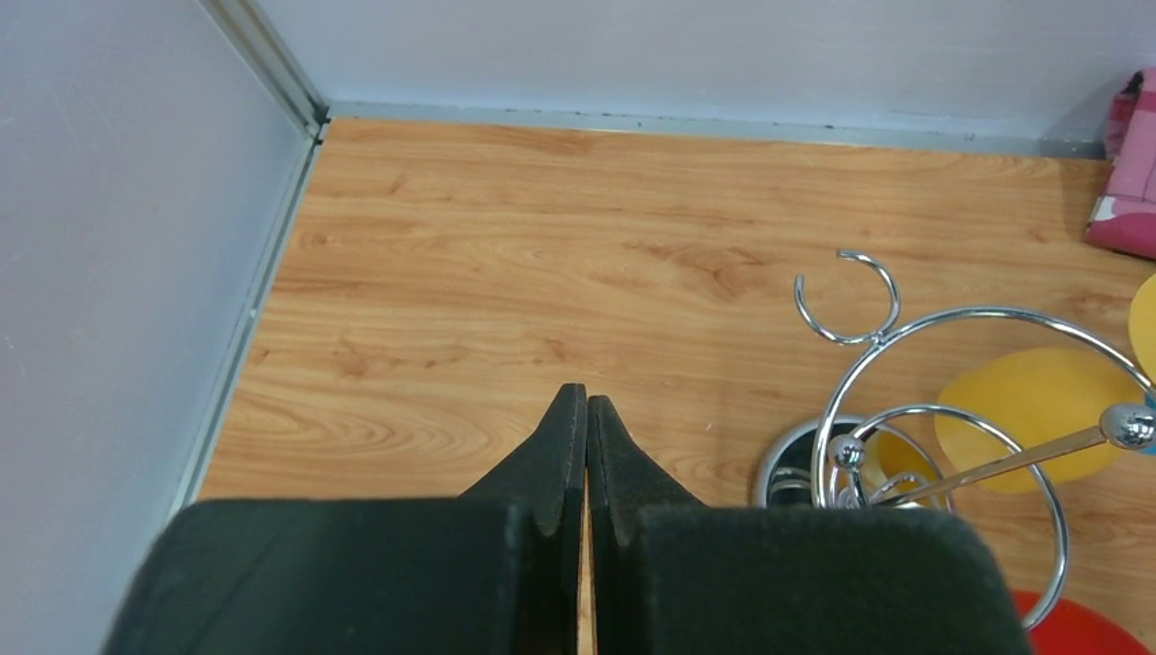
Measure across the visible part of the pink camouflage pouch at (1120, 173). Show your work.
Actual size ≈ 14.2 cm
Edges: (1120, 93), (1120, 251)
Size in the image = 251 - 93 = 158 px
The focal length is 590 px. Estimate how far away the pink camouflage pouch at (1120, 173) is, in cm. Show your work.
Depth = focal length * actual size / size in the image = 590 * 14.2 / 158 = 53.0 cm
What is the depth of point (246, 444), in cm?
51.0
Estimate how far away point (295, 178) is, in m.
0.631
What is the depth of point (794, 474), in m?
0.450
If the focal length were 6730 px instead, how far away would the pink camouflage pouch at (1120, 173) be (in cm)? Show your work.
Depth = focal length * actual size / size in the image = 6730 * 14.2 / 158 = 604.8 cm
